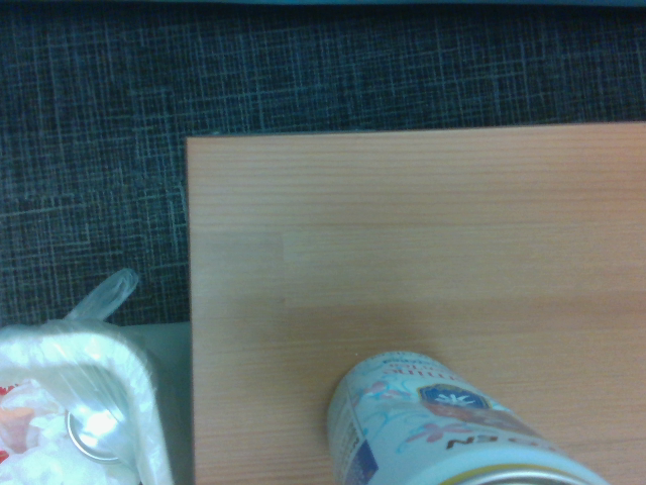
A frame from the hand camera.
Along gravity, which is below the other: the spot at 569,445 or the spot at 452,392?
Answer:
The spot at 569,445 is lower.
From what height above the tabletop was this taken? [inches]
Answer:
It's 9.5 inches up.
